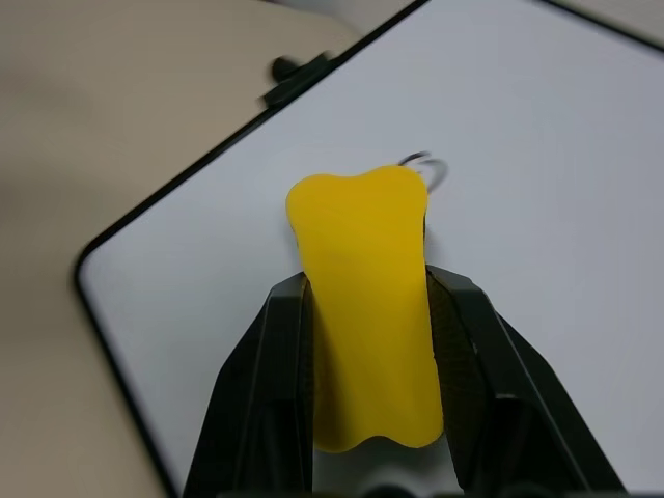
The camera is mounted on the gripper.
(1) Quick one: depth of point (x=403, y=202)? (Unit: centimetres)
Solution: 10.2 centimetres
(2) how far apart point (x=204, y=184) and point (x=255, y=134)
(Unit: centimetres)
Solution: 2.7 centimetres
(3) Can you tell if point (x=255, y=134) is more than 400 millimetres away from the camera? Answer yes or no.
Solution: no
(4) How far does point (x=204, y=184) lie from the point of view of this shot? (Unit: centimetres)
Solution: 14.7 centimetres
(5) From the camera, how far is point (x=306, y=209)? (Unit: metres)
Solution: 0.105 metres
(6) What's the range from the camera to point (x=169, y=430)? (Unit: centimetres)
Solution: 10.9 centimetres
